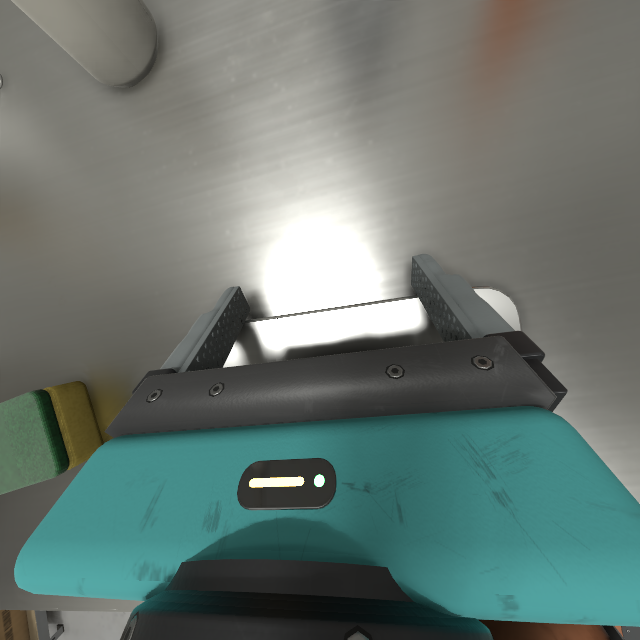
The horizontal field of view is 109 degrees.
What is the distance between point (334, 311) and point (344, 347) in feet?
0.078

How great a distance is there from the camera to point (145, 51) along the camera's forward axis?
0.173 meters

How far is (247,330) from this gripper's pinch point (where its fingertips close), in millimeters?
60

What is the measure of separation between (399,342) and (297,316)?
0.218ft

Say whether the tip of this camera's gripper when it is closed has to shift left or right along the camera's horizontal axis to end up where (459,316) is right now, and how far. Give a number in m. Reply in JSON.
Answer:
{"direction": "right", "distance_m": 0.052}

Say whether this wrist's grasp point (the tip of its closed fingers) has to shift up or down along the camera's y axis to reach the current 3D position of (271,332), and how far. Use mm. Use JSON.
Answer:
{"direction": "down", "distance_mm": 32}

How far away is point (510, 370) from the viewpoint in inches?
2.07

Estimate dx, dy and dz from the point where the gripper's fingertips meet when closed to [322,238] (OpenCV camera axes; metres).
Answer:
(-0.001, -0.036, 0.014)

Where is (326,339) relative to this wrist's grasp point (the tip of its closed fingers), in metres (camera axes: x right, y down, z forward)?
(0.002, 0.036, -0.004)

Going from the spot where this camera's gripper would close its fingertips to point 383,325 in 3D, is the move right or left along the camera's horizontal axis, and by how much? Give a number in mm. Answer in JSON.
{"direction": "right", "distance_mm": 37}

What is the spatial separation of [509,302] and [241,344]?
166mm

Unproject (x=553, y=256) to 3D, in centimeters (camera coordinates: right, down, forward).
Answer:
(14.7, -4.0, 14.3)

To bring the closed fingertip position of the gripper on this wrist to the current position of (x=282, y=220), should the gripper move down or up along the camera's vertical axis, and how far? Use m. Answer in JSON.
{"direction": "up", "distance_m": 0.051}

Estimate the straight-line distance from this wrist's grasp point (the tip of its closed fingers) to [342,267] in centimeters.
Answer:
2.3

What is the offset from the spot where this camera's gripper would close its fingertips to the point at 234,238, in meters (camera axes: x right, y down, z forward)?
(-0.068, -0.039, 0.024)

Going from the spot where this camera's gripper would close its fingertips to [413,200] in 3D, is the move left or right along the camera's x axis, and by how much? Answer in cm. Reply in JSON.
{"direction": "right", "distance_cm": 6.1}

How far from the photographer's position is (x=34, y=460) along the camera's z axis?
0.540 feet

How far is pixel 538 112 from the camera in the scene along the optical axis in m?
0.144

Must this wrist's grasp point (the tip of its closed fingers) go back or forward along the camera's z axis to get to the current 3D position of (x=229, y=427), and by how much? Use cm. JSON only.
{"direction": "back", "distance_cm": 9.3}

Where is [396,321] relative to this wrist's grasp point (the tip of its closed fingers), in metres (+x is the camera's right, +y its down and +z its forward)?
(0.045, 0.024, -0.011)
